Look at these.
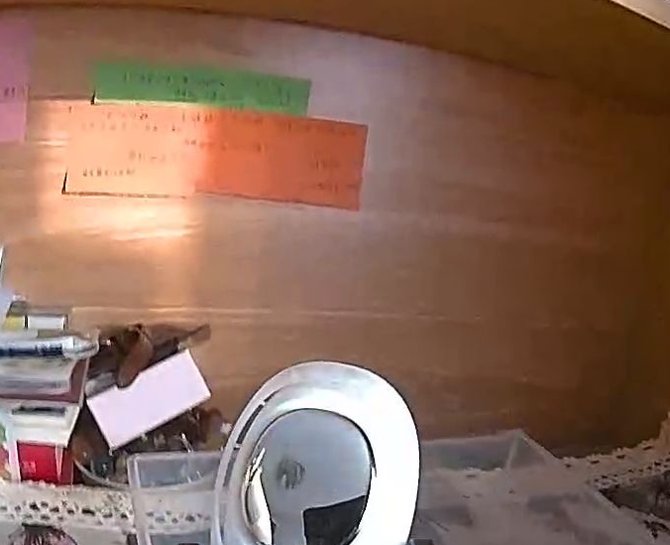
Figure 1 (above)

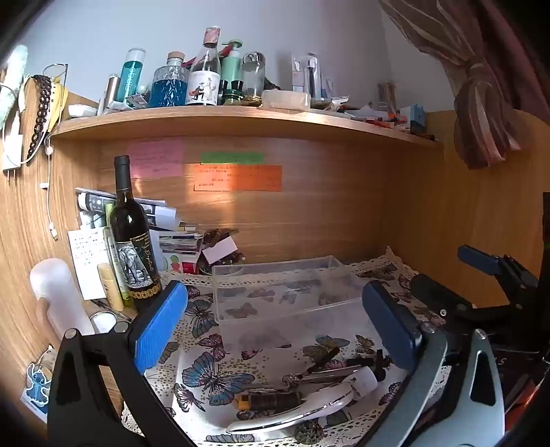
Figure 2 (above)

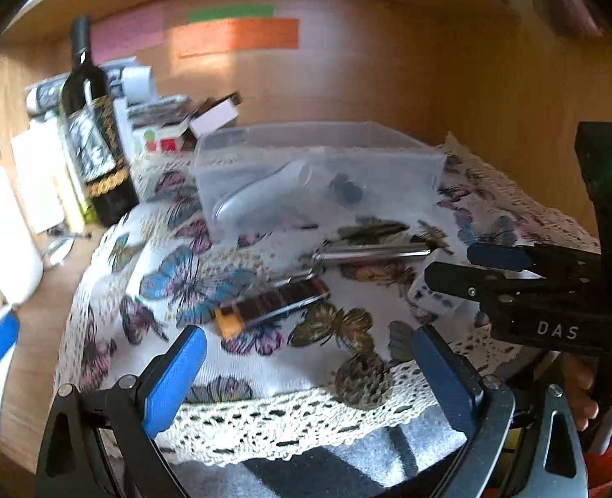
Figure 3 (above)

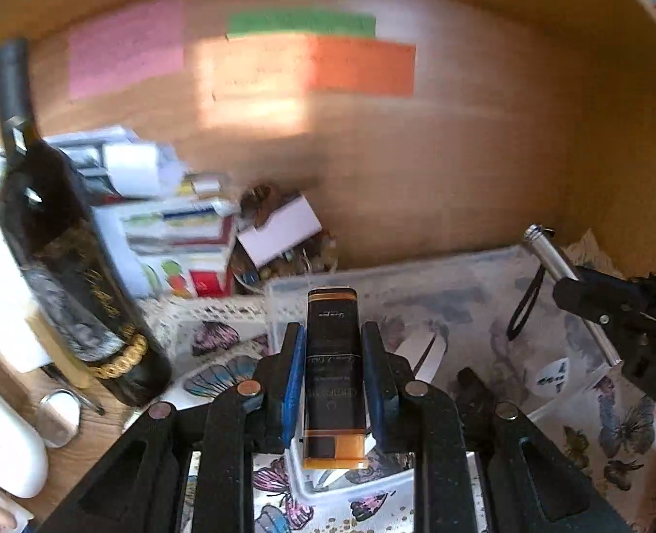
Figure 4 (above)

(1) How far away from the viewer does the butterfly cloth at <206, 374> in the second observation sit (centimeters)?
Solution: 22.1
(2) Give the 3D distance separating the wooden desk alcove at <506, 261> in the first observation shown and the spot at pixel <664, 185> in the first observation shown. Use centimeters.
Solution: 19.6
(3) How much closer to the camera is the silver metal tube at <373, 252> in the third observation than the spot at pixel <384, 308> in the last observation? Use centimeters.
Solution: 9.1
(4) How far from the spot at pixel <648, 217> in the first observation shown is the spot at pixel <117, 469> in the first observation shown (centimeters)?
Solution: 50.6
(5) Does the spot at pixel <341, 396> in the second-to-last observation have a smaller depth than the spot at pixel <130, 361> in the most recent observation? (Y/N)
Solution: Y
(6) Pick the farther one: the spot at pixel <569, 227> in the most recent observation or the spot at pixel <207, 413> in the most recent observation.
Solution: spot at pixel <569, 227> in the most recent observation
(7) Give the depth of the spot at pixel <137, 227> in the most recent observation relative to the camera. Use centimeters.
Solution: 18.6
